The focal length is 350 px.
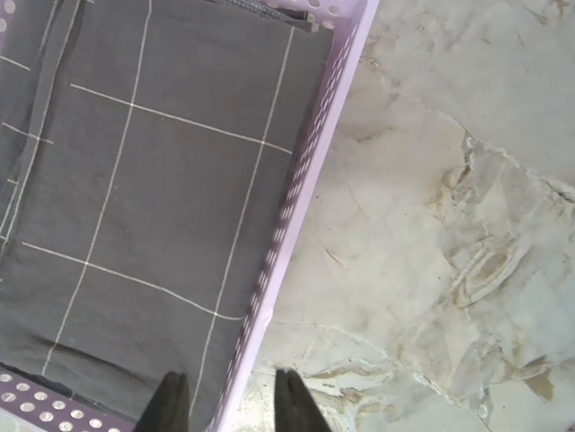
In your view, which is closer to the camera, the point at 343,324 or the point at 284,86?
the point at 284,86

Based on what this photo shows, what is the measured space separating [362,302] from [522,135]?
0.582ft

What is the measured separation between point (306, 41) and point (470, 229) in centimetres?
18.8

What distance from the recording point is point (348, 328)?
0.946 ft

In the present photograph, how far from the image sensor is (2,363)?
21.3cm

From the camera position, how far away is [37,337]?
203 mm

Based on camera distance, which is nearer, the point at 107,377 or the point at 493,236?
the point at 107,377

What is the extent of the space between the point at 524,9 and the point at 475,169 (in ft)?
0.436

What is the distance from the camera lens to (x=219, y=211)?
8.48 inches

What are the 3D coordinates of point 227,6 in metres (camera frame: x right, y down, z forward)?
(-0.039, -0.125, 0.215)

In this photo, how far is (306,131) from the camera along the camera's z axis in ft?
0.761

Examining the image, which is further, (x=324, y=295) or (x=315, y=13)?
(x=324, y=295)

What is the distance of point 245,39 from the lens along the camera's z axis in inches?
8.50

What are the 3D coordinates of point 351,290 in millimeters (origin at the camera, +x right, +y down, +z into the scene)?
(46, 52, 290)

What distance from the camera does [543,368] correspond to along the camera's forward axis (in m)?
0.302

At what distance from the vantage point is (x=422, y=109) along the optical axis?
30.2 centimetres

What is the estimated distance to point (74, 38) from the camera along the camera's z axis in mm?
203

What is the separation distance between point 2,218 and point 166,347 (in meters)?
0.131

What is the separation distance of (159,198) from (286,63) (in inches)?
4.44

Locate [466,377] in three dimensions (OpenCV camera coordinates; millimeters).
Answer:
(129, 110, 296)

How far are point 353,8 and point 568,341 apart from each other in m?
0.276
